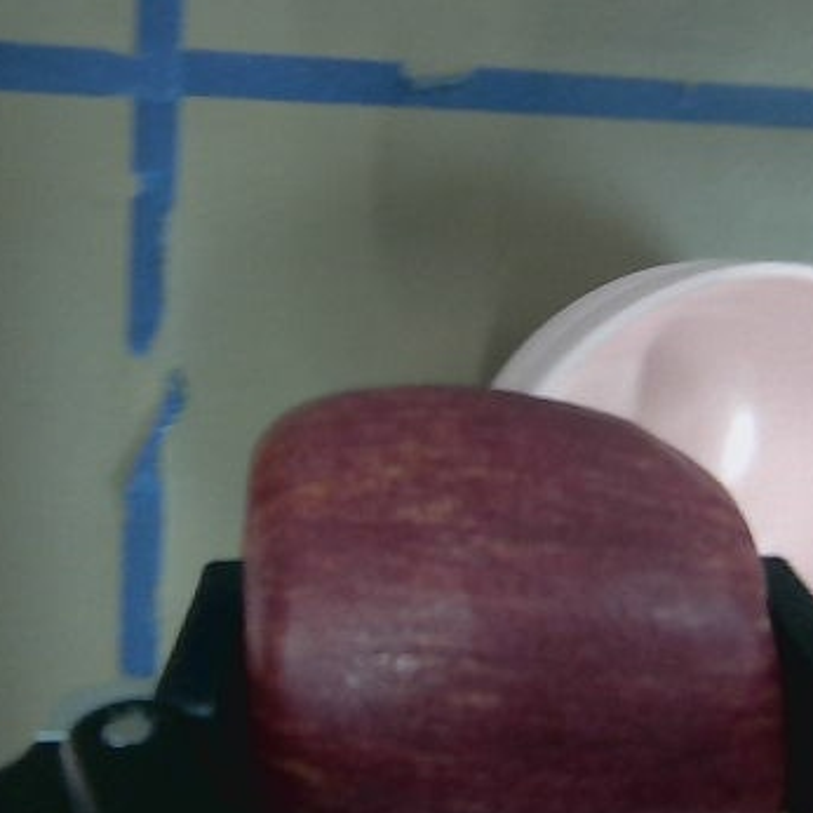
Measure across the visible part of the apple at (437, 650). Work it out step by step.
True size ≈ 6.1 cm
Opposite edges: (247, 650), (774, 650)
Size in the image = 774 - 247 = 527 px
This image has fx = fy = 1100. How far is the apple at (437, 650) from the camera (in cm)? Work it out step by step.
Distance from the camera = focal length × true size / size in the image = 1100 × 6.1 / 527 = 12.7 cm
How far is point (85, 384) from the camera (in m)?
0.255
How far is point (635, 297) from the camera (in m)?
0.240
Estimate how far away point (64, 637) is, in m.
0.273
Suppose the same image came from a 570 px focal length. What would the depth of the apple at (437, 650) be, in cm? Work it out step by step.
Distance from the camera = focal length × true size / size in the image = 570 × 6.1 / 527 = 6.6 cm
